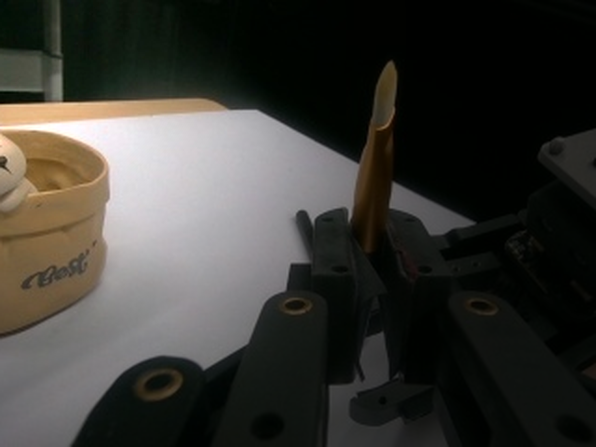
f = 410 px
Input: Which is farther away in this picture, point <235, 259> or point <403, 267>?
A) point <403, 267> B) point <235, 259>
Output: B
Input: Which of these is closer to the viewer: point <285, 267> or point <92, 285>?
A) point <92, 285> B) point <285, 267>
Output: A
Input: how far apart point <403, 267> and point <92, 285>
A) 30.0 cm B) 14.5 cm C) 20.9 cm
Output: C
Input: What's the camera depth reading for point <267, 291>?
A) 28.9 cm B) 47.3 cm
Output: A
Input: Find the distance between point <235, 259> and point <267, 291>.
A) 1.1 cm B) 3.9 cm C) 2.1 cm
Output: B
